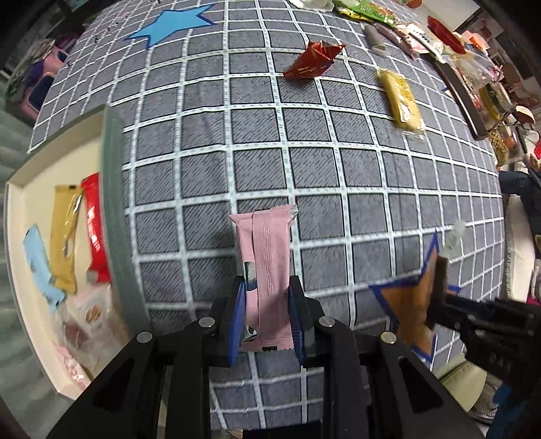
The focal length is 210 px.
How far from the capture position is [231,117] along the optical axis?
13.8 cm

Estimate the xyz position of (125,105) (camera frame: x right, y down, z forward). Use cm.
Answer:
(-12.9, -11.2, 13.3)

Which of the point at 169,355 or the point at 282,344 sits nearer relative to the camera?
the point at 169,355

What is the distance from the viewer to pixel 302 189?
14.1 centimetres

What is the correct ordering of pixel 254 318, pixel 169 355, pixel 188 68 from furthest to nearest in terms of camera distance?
pixel 188 68
pixel 254 318
pixel 169 355

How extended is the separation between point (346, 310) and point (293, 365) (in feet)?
0.199

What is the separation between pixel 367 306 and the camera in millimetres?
142

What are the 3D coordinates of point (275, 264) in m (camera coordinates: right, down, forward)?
(0.005, 0.022, 0.114)

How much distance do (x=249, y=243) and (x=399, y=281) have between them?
0.132 metres

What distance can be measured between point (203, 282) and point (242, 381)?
0.090m

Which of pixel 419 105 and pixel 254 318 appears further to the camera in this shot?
pixel 419 105

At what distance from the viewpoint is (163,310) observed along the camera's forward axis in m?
0.133

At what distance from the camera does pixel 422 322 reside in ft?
0.477

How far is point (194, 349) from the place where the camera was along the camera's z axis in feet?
0.197

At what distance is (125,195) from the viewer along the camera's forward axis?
13.2 cm

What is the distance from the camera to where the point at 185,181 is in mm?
135

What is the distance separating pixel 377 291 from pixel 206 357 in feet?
0.452
